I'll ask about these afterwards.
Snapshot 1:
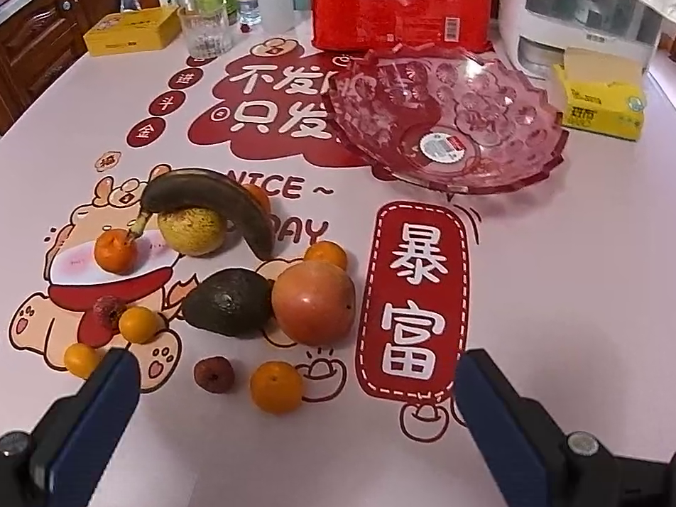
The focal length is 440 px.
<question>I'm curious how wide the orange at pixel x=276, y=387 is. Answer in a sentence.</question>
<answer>A gripper closing on the orange at pixel x=276, y=387 needs an opening of about 3.9 centimeters.</answer>
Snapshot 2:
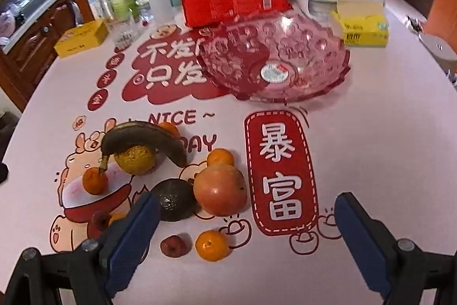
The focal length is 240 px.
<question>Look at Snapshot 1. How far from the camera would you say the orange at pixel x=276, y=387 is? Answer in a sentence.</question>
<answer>The depth of the orange at pixel x=276, y=387 is 29.9 centimeters.</answer>
